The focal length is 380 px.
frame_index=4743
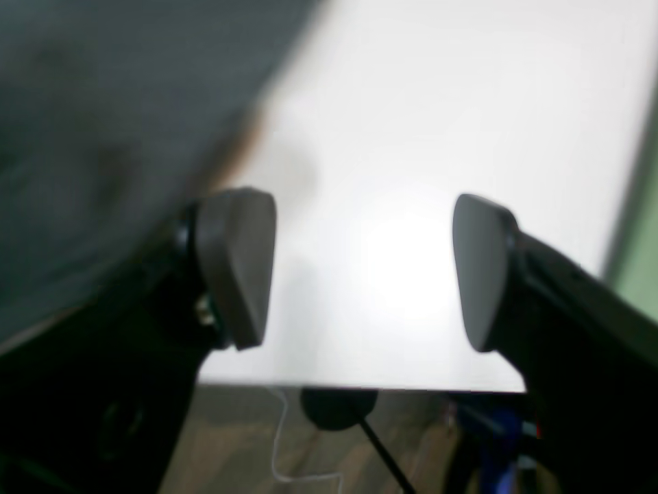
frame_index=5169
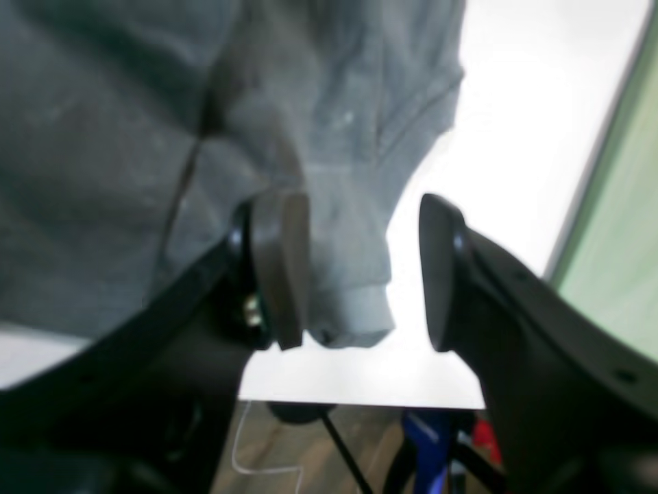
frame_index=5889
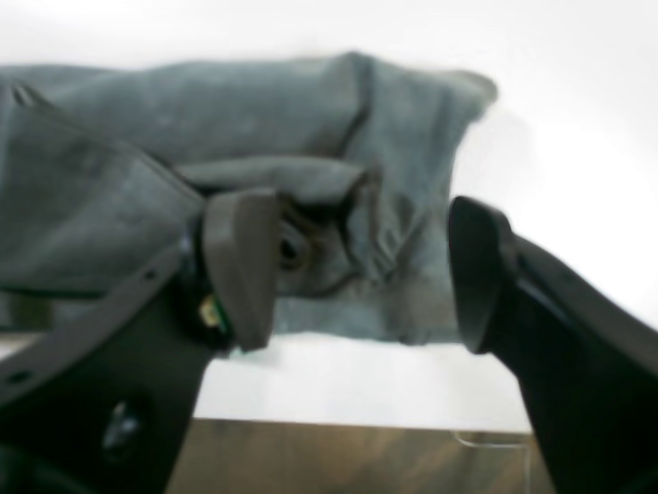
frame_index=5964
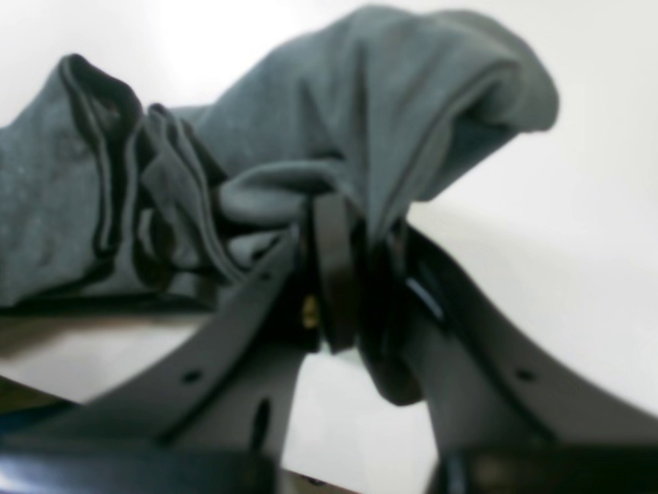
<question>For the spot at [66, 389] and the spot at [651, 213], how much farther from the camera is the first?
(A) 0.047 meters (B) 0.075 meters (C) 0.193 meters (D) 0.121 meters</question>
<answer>(D) 0.121 meters</answer>
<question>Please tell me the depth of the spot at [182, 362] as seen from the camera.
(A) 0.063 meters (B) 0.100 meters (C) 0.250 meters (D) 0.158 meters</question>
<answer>(A) 0.063 meters</answer>
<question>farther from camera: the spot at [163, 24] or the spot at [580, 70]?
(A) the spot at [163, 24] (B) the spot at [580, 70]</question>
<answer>(A) the spot at [163, 24]</answer>
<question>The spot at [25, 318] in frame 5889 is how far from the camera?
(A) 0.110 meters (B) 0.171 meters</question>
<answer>(B) 0.171 meters</answer>
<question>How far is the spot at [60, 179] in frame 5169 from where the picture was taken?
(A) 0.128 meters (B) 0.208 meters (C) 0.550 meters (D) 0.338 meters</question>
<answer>(A) 0.128 meters</answer>
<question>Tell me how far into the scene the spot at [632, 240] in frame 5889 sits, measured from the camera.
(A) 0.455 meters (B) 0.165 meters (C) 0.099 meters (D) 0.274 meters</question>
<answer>(B) 0.165 meters</answer>
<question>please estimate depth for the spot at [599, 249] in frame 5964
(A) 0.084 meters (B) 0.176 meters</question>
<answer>(B) 0.176 meters</answer>
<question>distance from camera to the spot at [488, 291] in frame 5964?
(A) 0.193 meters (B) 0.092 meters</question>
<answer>(A) 0.193 meters</answer>
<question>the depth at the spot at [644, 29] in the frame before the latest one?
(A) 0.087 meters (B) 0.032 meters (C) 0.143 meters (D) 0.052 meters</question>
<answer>(C) 0.143 meters</answer>
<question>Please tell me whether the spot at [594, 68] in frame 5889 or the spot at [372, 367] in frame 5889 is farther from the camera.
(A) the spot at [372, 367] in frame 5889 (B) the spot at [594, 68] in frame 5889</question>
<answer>(A) the spot at [372, 367] in frame 5889</answer>
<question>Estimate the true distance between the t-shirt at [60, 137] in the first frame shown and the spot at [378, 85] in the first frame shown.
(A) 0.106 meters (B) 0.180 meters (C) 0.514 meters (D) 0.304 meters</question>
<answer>(A) 0.106 meters</answer>
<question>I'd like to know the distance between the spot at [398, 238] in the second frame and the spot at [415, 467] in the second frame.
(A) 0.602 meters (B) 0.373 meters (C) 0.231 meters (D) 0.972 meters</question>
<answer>(C) 0.231 meters</answer>
